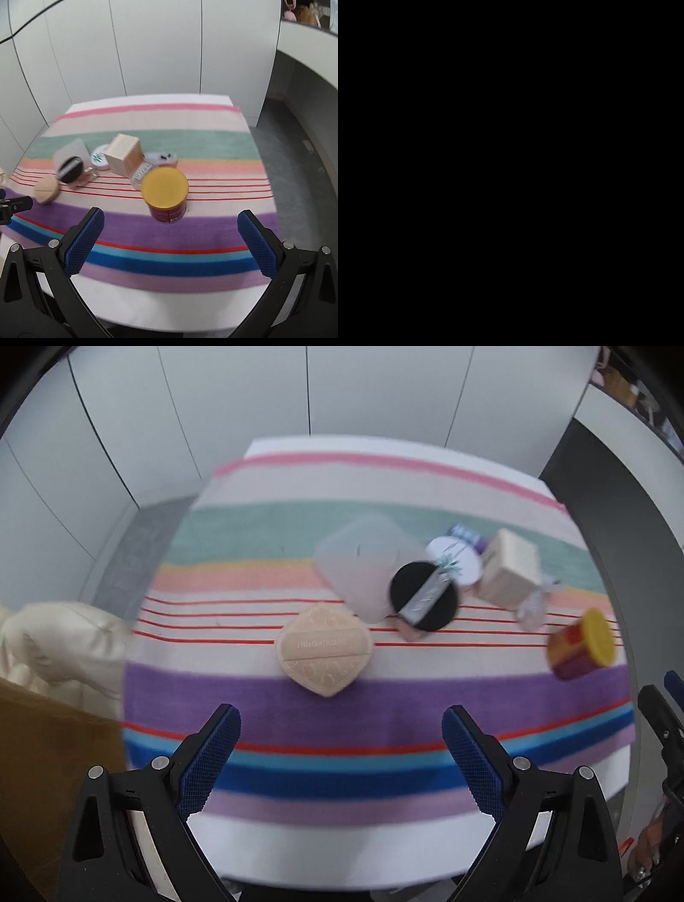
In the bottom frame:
Estimate the beige puff near (323,650)'s real width, not how big it looks in the image.

It's about 2.5 inches across.

Tell me how far into the scene the striped cloth near (385,705) sits, measured from the camera.

I'd say 7.2 inches.

